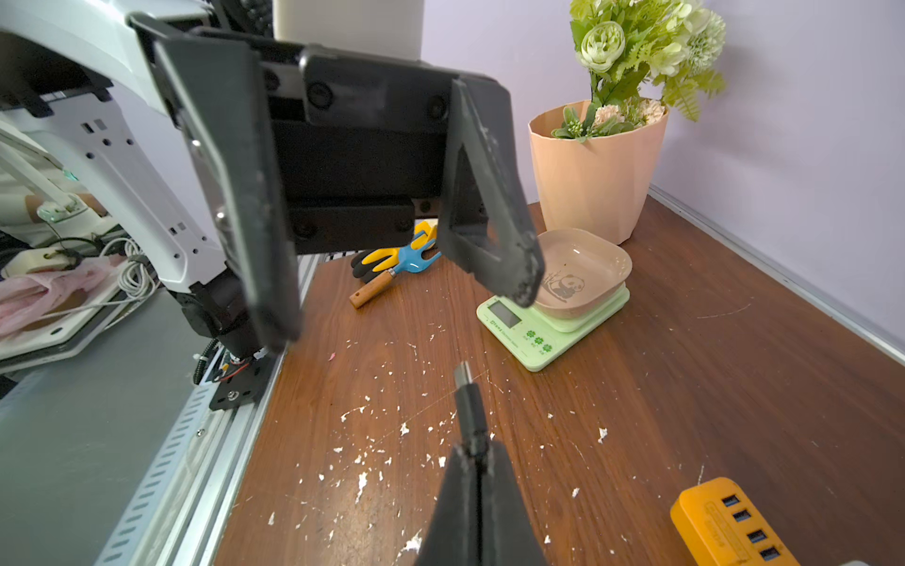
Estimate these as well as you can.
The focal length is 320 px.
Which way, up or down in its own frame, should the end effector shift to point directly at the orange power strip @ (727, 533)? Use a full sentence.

In the gripper's frame, the vertical direction toward the orange power strip @ (727, 533) is down.

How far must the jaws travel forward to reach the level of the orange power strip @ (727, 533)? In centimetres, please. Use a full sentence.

The gripper's remaining advance to be level with the orange power strip @ (727, 533) is 6.6 cm.

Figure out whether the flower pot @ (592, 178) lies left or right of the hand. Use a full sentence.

To line up with the flower pot @ (592, 178), the gripper must shift right.

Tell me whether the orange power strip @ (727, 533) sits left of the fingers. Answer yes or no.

no

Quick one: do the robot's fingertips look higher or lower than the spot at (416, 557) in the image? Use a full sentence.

The robot's fingertips are higher in the image.

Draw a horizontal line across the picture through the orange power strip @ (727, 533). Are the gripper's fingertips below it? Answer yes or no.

No.

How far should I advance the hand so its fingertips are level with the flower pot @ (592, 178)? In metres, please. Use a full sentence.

Looking down the gripper's axis, the fingertips are behind the flower pot @ (592, 178) by 0.395 m.

